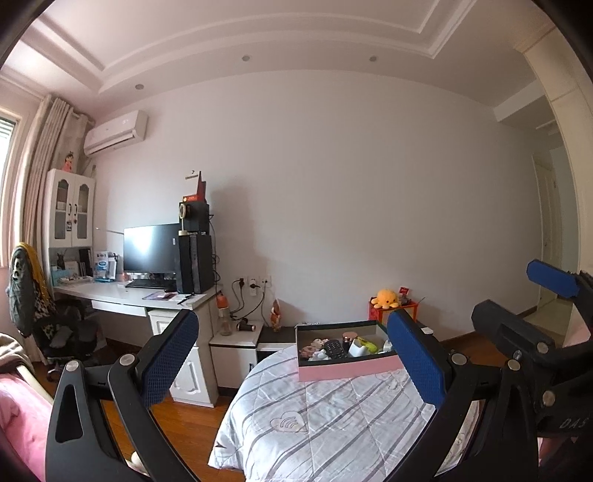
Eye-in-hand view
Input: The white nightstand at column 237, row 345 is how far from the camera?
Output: 1.24 m.
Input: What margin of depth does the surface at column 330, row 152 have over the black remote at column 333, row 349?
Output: 1.05 m.
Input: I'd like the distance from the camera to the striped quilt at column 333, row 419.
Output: 0.33 m.
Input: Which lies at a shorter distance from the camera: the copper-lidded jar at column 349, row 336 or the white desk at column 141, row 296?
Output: The copper-lidded jar.
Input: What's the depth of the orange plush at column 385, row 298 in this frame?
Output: 1.43 m.
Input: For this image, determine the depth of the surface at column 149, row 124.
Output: 1.64 m.
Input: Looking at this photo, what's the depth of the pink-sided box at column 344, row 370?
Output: 0.47 m.
